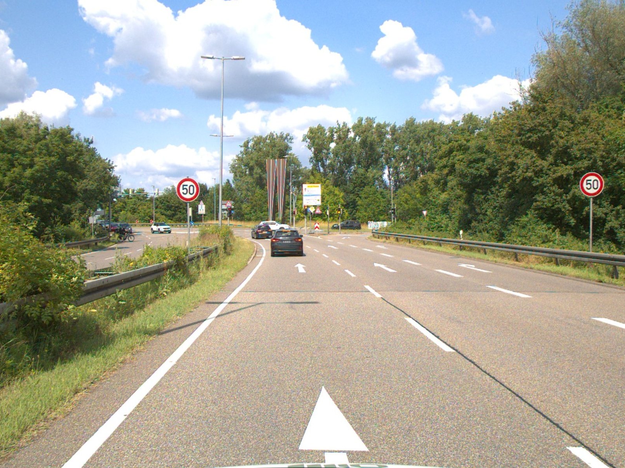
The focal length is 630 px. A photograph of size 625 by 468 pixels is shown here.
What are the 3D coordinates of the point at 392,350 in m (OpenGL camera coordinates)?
(1.02, -1.41, -8.04)

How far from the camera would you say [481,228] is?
131 feet

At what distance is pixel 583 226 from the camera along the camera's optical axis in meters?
33.3

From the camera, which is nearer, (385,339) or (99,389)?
(99,389)

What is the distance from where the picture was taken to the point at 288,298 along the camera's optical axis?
1408cm

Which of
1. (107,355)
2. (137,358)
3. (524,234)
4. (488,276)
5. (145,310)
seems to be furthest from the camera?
(524,234)

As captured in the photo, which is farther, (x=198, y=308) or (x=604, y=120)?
(x=604, y=120)

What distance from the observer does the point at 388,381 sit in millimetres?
6434

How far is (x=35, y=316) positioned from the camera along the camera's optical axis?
6.52 m

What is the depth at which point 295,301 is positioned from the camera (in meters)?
13.5

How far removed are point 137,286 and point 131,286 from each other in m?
0.57

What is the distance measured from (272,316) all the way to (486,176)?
3161 centimetres

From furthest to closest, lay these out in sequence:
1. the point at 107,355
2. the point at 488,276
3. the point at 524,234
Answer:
the point at 524,234 → the point at 488,276 → the point at 107,355

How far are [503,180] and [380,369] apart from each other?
112 feet

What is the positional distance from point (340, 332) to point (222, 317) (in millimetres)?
2452

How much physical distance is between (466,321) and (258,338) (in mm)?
3794

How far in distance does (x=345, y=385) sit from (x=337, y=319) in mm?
4578

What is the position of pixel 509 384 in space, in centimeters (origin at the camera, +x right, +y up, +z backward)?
(200, -145, -643)

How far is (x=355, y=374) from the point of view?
6.69 m

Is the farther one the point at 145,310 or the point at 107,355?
the point at 145,310

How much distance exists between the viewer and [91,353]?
7.05m

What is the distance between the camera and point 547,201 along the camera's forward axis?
31.6 m

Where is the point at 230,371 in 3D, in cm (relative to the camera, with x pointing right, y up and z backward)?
(-90, -143, -686)
